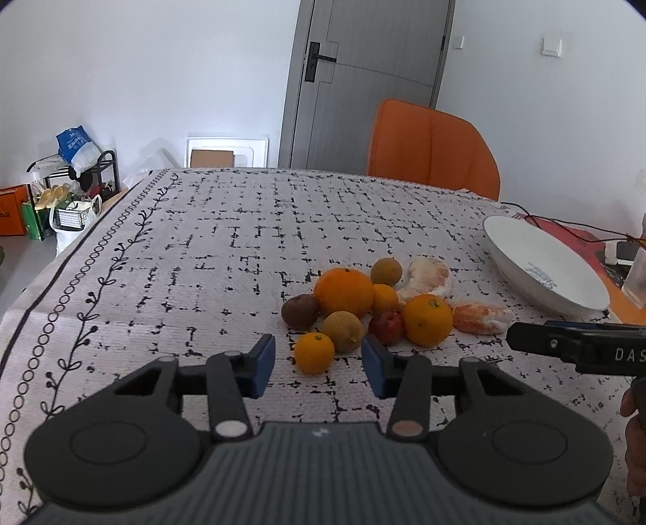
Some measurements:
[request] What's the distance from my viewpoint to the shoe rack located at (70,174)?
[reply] 1213 mm or so.
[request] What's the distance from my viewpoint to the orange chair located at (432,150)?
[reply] 790 mm or so.
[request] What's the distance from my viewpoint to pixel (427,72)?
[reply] 1416 mm or so.
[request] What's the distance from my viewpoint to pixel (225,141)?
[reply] 1485 mm or so.
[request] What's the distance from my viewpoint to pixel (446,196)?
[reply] 511 mm or so.
